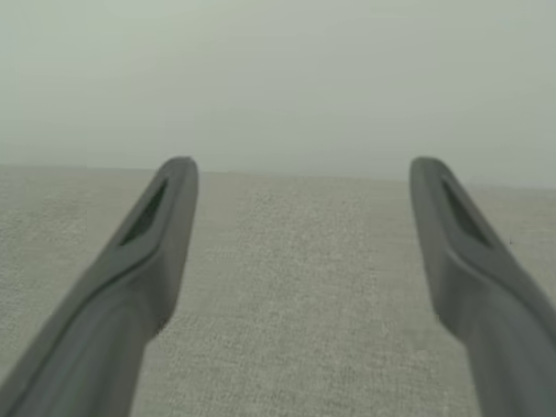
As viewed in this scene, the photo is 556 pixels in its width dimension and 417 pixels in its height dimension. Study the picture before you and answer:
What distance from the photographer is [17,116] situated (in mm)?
810

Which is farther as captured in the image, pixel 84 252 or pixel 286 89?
pixel 286 89

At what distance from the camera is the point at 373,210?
1.393ft

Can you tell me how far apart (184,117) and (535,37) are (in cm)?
44.5

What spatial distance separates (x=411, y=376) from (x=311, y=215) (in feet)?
0.562

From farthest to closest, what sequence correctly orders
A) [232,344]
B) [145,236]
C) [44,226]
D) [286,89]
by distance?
[286,89]
[44,226]
[232,344]
[145,236]

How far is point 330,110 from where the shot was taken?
661 millimetres

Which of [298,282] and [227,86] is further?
[227,86]

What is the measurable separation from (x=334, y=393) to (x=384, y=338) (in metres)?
0.045

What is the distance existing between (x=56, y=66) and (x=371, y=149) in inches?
17.88

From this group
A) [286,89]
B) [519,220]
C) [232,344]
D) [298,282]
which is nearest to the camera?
[232,344]

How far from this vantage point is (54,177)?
1.796 ft

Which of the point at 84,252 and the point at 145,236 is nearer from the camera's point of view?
the point at 145,236

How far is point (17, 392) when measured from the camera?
0.068 meters

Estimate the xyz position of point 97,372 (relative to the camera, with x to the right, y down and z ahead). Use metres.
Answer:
(-0.023, 0.021, 0.072)

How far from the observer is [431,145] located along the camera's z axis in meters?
0.646

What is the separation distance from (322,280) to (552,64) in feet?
1.313

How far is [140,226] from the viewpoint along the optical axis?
0.093m

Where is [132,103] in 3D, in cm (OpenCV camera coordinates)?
(-20.1, -14.6, 73.9)

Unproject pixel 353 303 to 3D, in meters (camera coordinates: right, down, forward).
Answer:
(0.045, 0.055, 0.327)

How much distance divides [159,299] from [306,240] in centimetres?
30.5

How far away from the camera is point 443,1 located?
1.838 feet

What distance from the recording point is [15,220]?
18.04 inches
